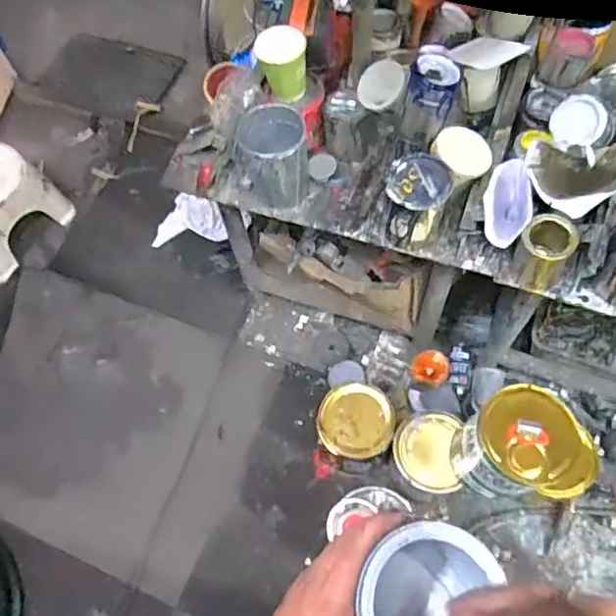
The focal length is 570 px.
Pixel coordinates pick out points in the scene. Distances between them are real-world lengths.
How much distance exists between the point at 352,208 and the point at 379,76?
0.705ft

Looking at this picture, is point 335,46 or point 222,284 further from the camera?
point 222,284

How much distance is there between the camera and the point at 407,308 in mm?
1236

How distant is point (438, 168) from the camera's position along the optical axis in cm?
84.0

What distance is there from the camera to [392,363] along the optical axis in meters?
1.49

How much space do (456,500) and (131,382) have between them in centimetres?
87.9

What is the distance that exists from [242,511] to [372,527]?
100.9 cm

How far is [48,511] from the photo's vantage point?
134.1cm

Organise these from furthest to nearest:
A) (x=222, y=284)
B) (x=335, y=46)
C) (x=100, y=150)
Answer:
(x=100, y=150) → (x=222, y=284) → (x=335, y=46)

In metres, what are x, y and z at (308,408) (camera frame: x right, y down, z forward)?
(0.001, 0.250, 1.404)

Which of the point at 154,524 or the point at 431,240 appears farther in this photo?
the point at 154,524

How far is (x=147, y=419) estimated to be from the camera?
1.46 meters

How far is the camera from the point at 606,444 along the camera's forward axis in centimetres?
127.8

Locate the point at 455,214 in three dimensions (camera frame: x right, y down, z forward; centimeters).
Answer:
(24.6, -15.6, 94.3)

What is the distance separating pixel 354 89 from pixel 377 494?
749 millimetres

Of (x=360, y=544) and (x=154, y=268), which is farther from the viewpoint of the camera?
(x=154, y=268)

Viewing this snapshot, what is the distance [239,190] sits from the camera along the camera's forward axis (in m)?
1.02

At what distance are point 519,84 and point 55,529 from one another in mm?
1343

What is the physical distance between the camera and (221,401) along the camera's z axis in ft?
4.68

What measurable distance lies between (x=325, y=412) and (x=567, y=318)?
24.18 inches

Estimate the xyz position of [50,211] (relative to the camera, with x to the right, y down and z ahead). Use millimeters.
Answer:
(-800, -300, 1756)

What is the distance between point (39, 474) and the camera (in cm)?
140.0

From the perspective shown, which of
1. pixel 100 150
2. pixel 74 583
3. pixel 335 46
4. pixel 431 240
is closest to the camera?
pixel 431 240
